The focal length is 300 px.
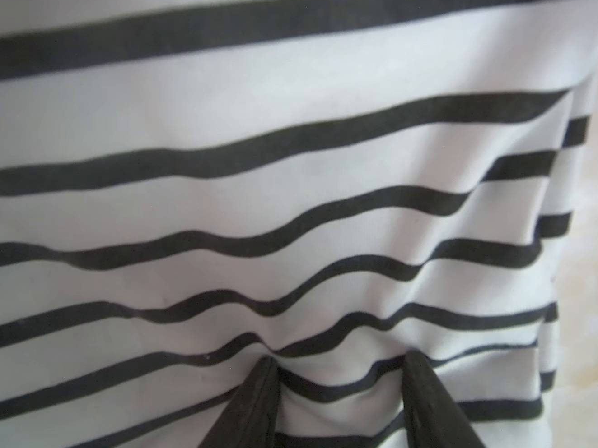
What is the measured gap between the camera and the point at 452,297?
3.17 inches

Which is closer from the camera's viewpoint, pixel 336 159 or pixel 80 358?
pixel 336 159

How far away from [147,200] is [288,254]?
0.109 ft

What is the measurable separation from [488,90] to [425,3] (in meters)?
0.020

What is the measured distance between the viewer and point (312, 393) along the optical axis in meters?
0.090

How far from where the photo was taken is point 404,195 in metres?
0.069

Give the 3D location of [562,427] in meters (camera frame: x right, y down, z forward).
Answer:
(0.107, 0.077, 0.115)

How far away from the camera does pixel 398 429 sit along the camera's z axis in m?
0.092

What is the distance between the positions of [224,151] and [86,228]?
0.038 m

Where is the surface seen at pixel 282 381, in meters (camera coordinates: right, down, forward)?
(-0.004, 0.042, 0.091)

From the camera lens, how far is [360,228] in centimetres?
7.3

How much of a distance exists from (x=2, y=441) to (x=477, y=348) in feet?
0.453

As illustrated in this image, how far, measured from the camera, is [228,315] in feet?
0.279

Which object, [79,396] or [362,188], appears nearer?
[362,188]

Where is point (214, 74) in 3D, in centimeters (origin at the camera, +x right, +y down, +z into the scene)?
(-1.5, -2.6, 5.6)

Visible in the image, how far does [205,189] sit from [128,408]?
69mm

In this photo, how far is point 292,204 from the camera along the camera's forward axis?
70 millimetres

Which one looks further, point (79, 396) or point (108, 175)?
point (79, 396)

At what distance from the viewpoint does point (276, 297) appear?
8.2cm

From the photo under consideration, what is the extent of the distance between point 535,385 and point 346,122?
0.309 feet

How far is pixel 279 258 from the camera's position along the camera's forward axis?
77 millimetres
